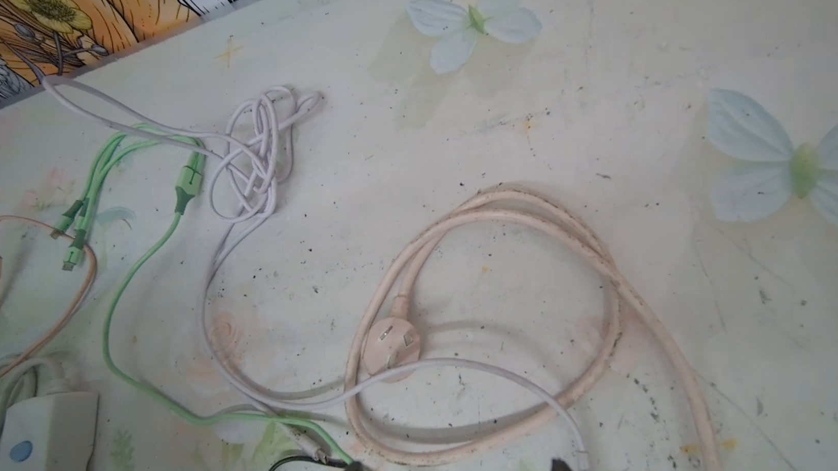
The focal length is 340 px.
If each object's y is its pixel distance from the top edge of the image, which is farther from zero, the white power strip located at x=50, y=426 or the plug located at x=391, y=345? the white power strip
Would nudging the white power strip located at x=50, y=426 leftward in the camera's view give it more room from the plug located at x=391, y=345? yes
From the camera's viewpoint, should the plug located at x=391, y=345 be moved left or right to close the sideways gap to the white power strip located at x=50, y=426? left
